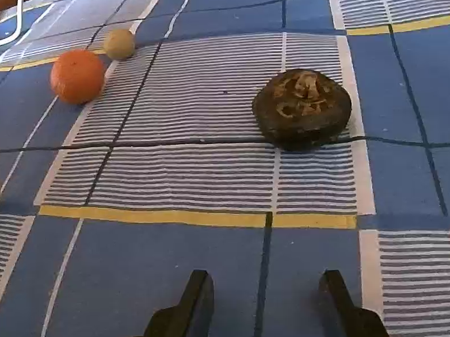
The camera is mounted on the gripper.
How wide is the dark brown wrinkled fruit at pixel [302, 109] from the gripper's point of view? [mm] Roughly 47 millimetres.
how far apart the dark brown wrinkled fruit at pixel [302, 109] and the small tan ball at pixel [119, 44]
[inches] Roughly 6.6 inches.
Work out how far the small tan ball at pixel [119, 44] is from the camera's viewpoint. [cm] Roughly 23.8 centimetres.
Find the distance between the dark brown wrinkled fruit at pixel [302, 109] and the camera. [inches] Roughly 6.3 inches.
